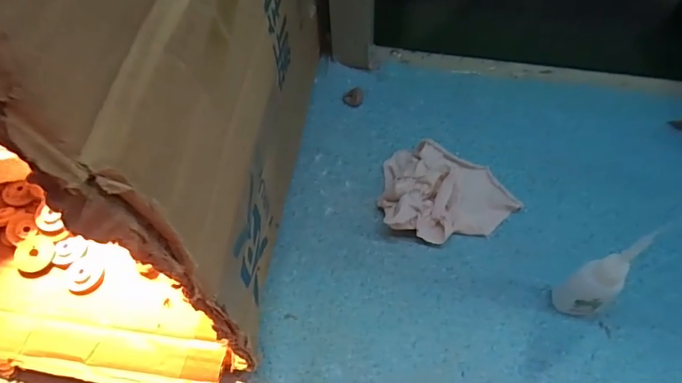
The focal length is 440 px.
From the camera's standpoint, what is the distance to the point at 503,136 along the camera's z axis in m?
0.401

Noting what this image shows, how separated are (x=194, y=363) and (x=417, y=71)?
0.340 meters

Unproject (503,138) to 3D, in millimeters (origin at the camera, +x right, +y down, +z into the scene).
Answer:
(149, -49, 400)

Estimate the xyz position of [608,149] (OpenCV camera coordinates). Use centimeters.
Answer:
(23.8, -3.7, 38.7)

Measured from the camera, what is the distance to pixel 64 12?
103 millimetres

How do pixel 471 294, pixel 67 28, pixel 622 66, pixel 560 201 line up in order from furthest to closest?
pixel 622 66, pixel 560 201, pixel 471 294, pixel 67 28

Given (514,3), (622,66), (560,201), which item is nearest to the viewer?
(560,201)

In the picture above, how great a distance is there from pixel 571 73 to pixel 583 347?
0.278 m

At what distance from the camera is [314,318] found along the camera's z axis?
315 millimetres

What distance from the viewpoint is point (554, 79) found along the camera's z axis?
43.8 centimetres

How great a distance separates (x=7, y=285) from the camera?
12.84 inches

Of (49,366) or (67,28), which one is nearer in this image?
(67,28)

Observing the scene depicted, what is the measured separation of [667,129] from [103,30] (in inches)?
18.06

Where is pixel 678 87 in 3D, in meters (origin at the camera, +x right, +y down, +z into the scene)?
(0.335, -0.103, 0.432)

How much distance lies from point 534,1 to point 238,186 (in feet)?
2.271

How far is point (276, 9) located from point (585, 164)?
29.1 cm

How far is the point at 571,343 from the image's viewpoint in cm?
29.9

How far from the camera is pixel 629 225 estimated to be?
347mm

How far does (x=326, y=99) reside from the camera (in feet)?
1.428

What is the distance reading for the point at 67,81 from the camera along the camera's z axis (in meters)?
0.104

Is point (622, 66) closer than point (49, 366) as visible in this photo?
No

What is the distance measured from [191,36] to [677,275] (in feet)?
1.208

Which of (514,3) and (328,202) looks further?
(514,3)
